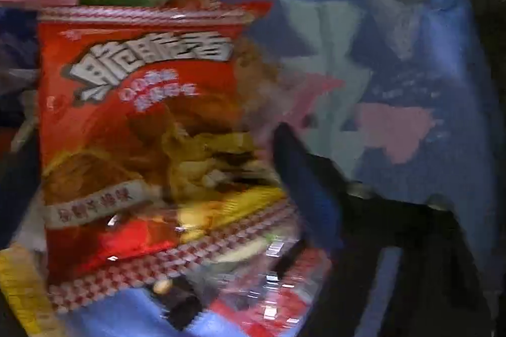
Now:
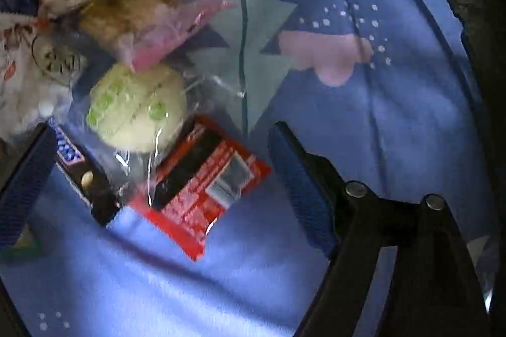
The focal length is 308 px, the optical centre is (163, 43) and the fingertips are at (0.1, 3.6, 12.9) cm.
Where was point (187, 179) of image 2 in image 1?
[277, 285]
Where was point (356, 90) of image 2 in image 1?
[417, 168]
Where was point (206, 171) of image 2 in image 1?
[296, 275]
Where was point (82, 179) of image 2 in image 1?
[156, 287]
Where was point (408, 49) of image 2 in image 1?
[458, 124]
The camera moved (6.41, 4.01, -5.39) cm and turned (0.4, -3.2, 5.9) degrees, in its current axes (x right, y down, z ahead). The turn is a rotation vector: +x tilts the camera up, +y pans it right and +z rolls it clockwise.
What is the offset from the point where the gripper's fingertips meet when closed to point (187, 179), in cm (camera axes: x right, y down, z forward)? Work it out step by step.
In image 1: (277, 285)
Lens distortion: too large to triangulate
Estimated depth: about 16.2 cm
Right of the camera: about 1.4 cm
Down from the camera: about 7.8 cm
From the fingertips = (right, down, depth) - fingertips = (1.4, 7.8, 16.2) - (0.1, 3.6, 12.9) = (1.3, 4.2, 3.3) cm
Would closing now pinch that exact spot? no
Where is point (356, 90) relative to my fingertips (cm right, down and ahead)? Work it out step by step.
In image 1: (417, 168)
Lens distortion: too large to triangulate
Estimated depth: about 20.5 cm
Right of the camera: about 15.2 cm
Down from the camera: about 3.7 cm
From the fingertips = (right, down, depth) - fingertips = (15.2, 3.7, 20.5) - (0.1, 3.6, 12.9) = (15.1, 0.1, 7.6) cm
Would closing now pinch that exact spot? no
